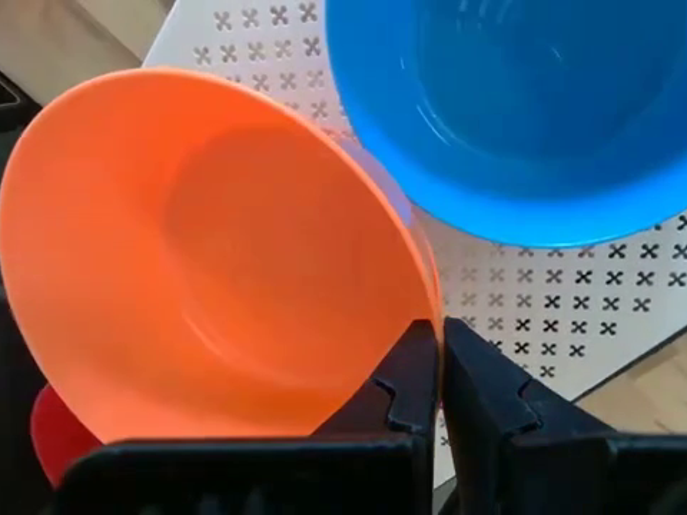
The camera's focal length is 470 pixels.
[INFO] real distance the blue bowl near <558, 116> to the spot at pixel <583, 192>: 3.2 cm.
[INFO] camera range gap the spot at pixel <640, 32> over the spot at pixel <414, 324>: 3.3 cm.
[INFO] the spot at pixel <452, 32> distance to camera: 15.3 cm.
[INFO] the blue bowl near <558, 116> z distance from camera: 15.0 cm.
